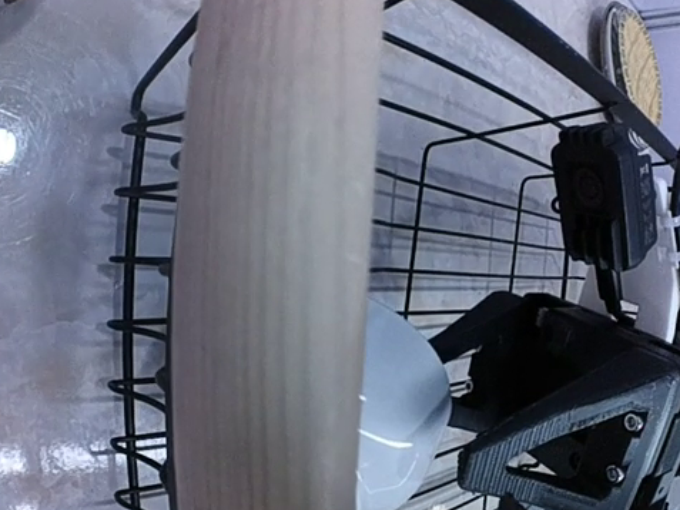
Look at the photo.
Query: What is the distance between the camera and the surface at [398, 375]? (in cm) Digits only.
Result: 15.9
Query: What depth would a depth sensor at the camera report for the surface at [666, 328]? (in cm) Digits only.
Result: 16.9
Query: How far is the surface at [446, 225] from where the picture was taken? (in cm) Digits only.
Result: 36.2
